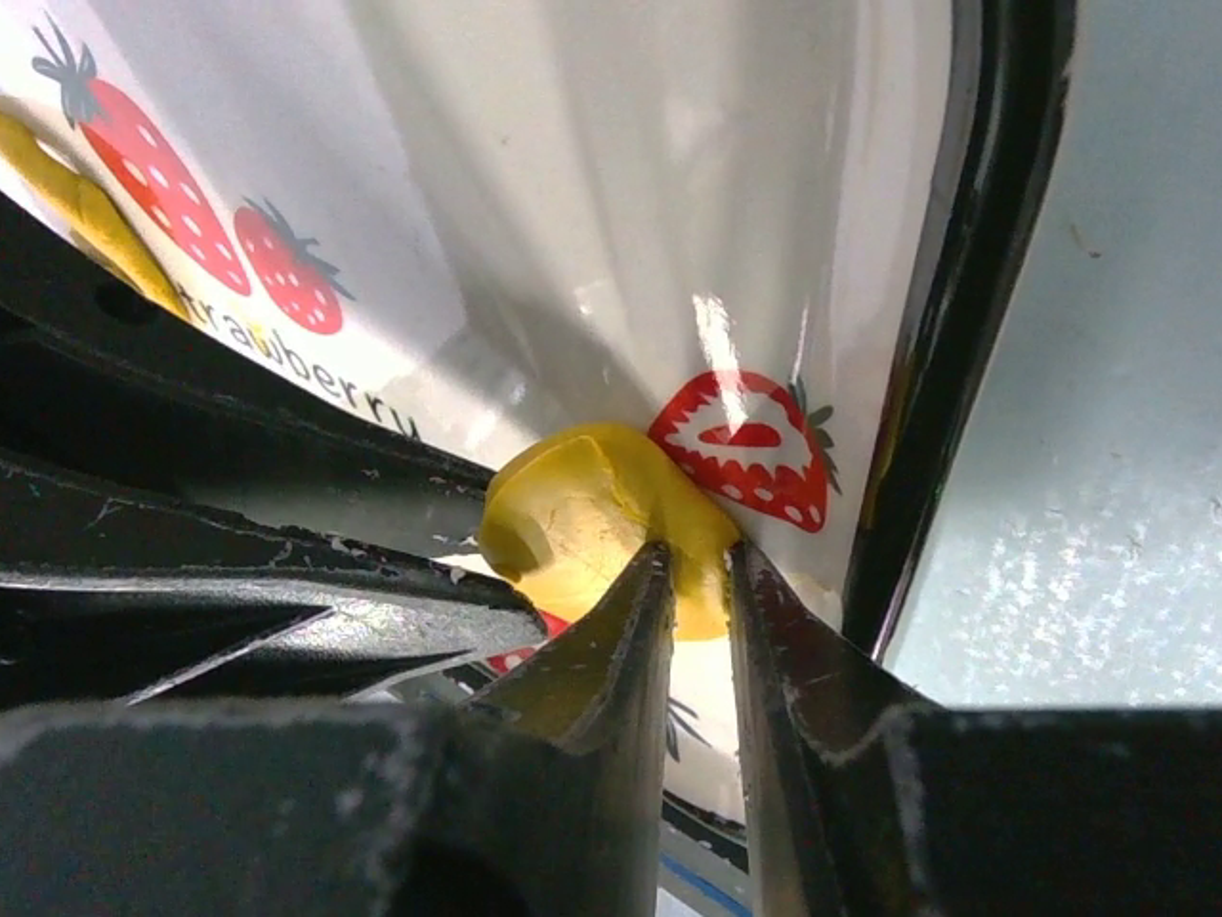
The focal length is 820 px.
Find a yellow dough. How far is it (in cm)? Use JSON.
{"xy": [592, 495], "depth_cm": 13.9}
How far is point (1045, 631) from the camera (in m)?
0.121
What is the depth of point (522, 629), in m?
0.150
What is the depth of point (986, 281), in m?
0.084
